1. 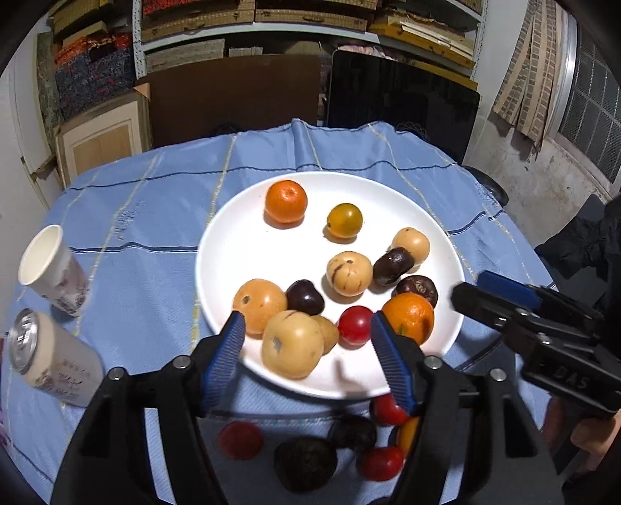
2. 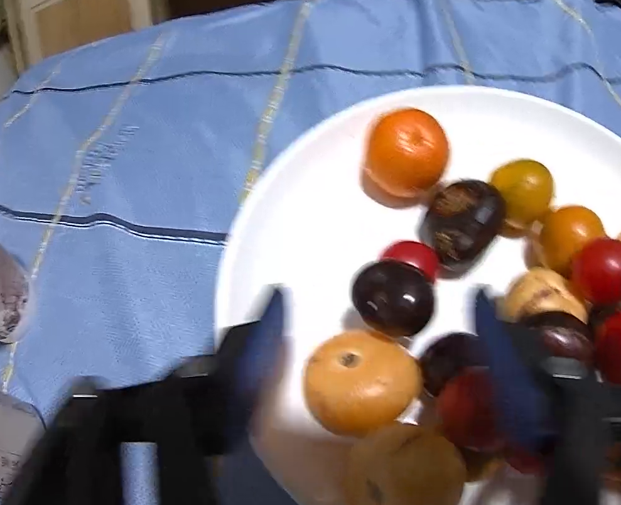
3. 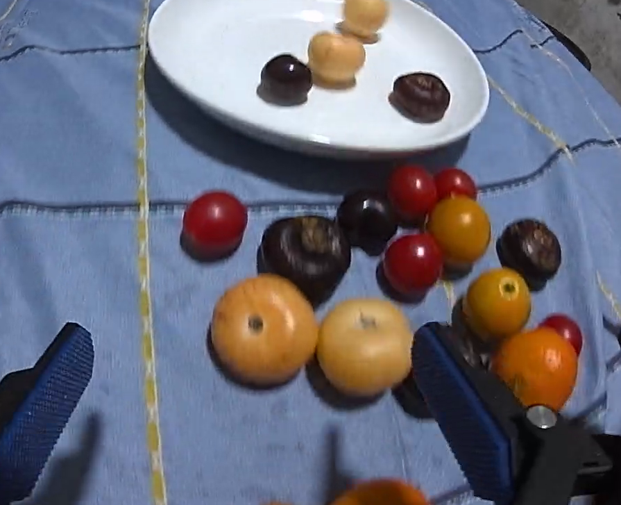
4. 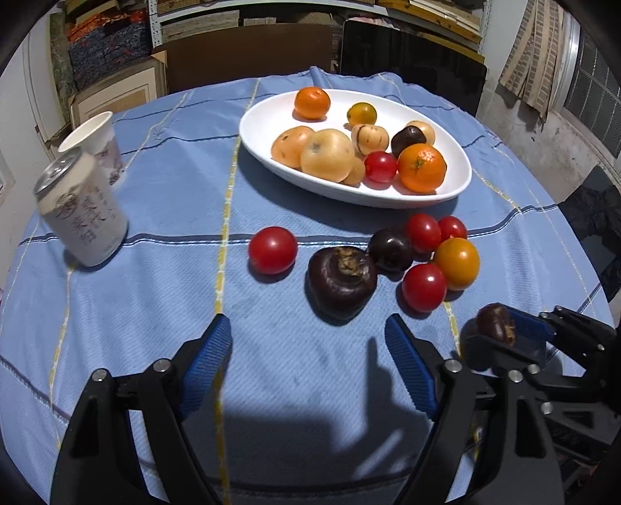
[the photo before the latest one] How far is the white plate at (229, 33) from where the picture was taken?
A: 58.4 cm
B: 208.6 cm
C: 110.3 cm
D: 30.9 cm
D
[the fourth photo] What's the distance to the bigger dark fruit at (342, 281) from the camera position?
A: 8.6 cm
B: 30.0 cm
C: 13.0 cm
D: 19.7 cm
C
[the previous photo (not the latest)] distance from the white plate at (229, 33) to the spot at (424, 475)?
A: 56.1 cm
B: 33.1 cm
B
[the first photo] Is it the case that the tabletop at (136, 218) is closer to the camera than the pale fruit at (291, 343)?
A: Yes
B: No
B
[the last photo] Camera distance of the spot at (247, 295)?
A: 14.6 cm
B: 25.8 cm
A
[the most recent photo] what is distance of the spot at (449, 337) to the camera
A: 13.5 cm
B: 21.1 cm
A
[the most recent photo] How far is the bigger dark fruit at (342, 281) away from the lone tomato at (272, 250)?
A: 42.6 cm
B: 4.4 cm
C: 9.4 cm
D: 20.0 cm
B
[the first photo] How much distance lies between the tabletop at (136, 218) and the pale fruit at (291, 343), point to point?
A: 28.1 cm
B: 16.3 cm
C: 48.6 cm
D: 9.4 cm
A
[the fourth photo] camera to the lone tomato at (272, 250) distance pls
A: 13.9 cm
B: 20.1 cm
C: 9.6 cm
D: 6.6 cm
A
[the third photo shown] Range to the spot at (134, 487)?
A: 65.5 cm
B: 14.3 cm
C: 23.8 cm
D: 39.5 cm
B
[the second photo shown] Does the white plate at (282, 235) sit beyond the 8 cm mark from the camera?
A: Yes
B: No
A
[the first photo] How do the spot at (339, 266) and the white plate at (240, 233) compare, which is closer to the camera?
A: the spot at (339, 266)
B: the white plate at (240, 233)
A
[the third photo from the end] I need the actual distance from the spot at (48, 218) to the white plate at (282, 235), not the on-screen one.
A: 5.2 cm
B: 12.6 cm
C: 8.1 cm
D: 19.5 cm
D
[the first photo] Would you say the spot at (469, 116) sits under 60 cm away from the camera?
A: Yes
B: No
B
